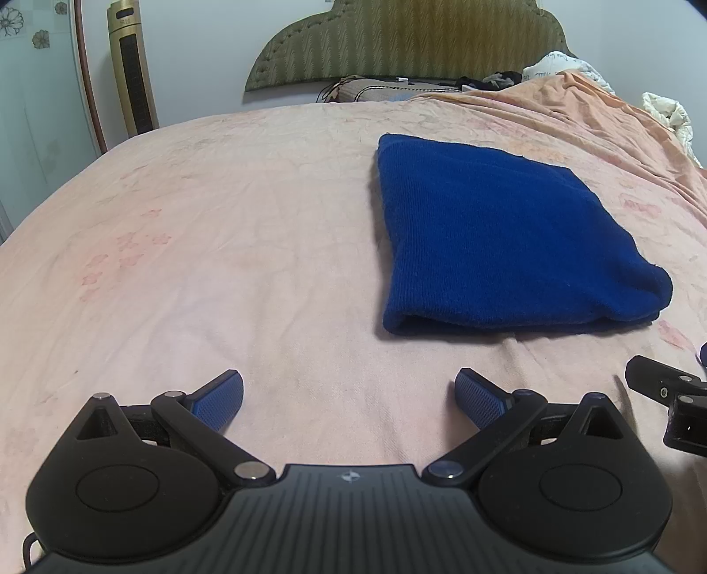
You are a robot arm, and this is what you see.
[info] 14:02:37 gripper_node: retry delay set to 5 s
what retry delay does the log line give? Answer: 5 s
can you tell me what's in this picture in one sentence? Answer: a black gripper is reaching over a bed with a pale peach sheet, where a folded blue cloth is lying, with a padded headboard at the back.
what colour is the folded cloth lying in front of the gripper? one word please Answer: blue
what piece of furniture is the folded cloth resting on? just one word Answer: bed
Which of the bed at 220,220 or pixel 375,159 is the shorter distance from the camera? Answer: The bed at 220,220.
